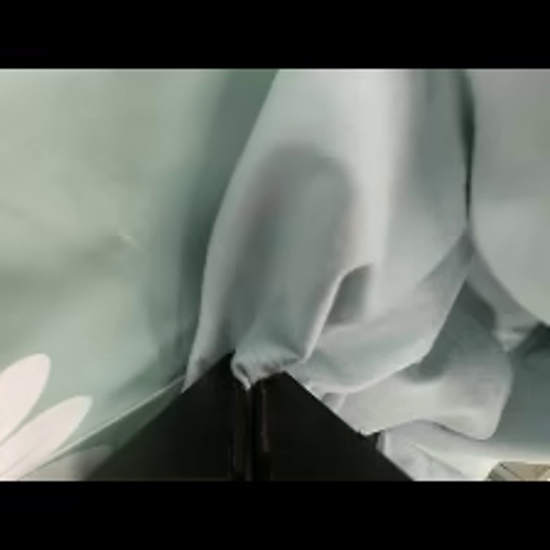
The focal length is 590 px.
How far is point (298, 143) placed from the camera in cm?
13.5

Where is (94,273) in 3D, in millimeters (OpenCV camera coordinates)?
(-39, -3, 142)

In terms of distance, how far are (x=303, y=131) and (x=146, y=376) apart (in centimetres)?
8.1

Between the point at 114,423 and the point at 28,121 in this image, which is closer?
the point at 28,121

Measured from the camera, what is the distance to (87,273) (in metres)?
0.140

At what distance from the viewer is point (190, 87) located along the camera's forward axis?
13.4 centimetres

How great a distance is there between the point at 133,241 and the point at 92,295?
0.055 feet

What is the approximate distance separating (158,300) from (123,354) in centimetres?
1.7

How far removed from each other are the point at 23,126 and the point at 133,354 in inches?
2.68

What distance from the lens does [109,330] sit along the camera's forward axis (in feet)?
0.498

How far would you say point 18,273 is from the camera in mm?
130

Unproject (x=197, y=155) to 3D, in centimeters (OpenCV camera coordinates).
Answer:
(-1.4, -3.1, 14.4)

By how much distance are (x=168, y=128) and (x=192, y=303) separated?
0.165 ft

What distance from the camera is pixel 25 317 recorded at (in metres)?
0.137

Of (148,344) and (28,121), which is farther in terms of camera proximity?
(148,344)

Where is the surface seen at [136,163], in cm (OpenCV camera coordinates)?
(-2.7, -2.8, 13.5)

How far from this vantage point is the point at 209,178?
14.9 cm

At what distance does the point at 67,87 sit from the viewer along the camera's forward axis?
0.118 meters

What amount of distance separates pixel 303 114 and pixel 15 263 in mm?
72

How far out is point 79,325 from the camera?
0.146m
